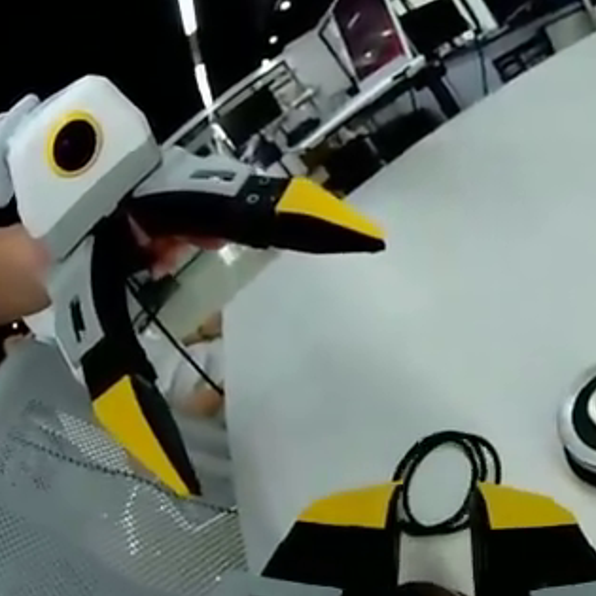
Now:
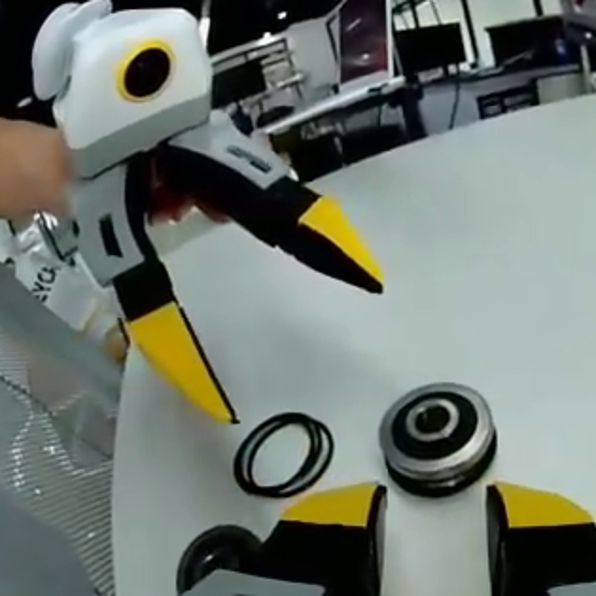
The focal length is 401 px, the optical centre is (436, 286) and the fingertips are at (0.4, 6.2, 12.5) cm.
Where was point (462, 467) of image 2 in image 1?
out of view
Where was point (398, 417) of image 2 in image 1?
[577, 406]
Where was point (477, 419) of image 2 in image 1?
out of view
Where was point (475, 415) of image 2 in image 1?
out of view
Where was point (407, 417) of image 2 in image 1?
[589, 404]
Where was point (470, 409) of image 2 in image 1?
out of view
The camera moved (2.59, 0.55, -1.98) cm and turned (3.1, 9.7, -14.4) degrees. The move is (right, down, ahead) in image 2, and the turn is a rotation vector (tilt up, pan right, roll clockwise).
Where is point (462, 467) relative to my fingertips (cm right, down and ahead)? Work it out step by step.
Same point in image 1: out of view, so can't triangulate
Estimated depth ≈ 12.5 cm
Right of the camera ≈ 0.9 cm
Down from the camera ≈ 6.1 cm
From the fingertips = (right, down, depth) - fingertips = (0.9, 6.1, 12.5) - (0.4, 6.2, 12.5) = (0.5, -0.1, 0.0) cm
Between the fingers? yes
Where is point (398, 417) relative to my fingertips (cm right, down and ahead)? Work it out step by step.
Same point in image 1: (577, 406)
Lens distortion: too large to triangulate
Estimated depth ≈ 14.4 cm
Right of the camera ≈ -1.4 cm
Down from the camera ≈ 4.9 cm
From the fingertips = (right, down, depth) - fingertips = (-1.4, 4.9, 14.4) - (0.4, 6.2, 12.5) = (-1.8, -1.3, 1.9) cm
Between the fingers? no
